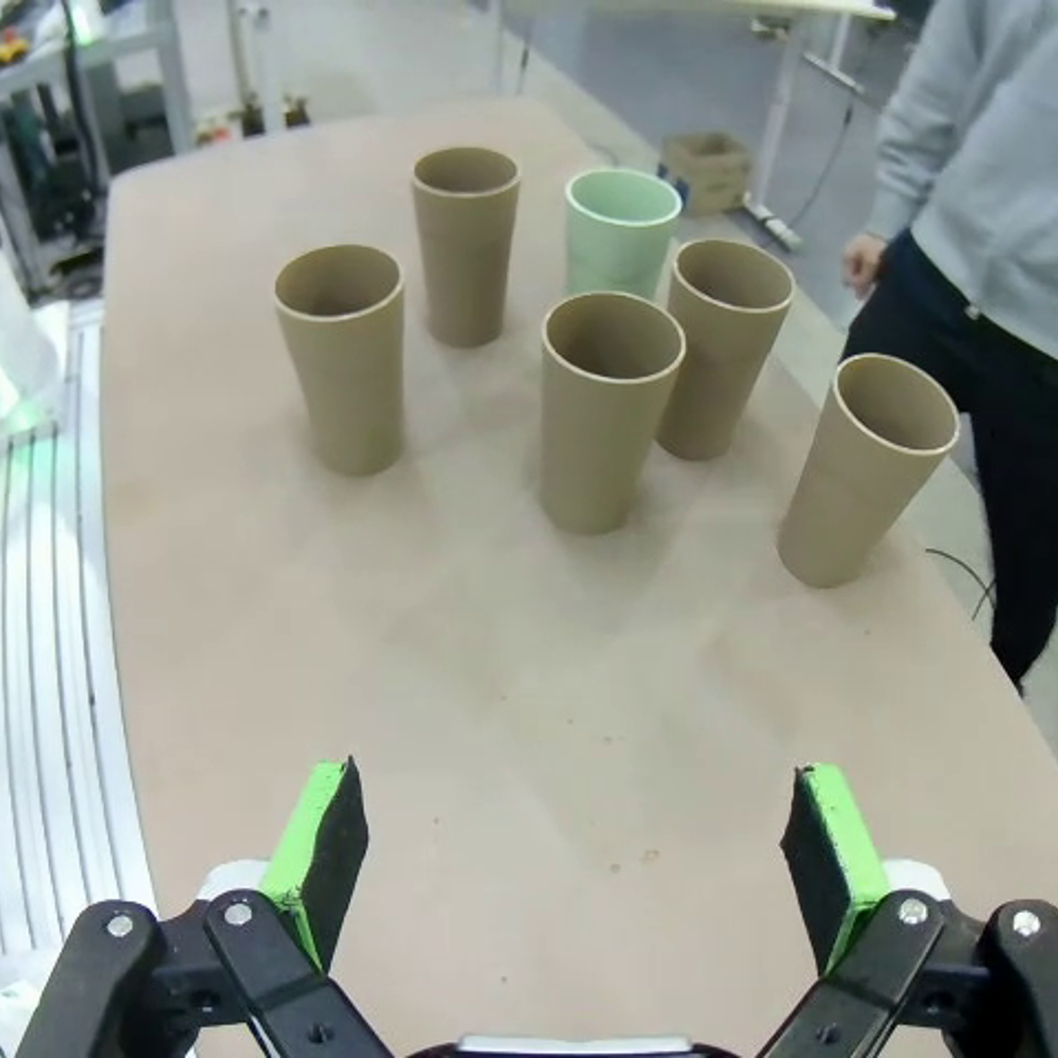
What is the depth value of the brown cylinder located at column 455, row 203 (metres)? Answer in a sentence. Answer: From the lens, the brown cylinder located at column 455, row 203 is about 0.55 metres away.
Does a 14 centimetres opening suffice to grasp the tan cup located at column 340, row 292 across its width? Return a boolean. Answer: True
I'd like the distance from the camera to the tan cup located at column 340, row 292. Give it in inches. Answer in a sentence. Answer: The range from the camera to the tan cup located at column 340, row 292 is 21 inches.
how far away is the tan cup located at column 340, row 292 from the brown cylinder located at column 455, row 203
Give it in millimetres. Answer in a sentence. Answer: Taking depth into account, the brown cylinder located at column 455, row 203 and the tan cup located at column 340, row 292 are 112 millimetres apart.
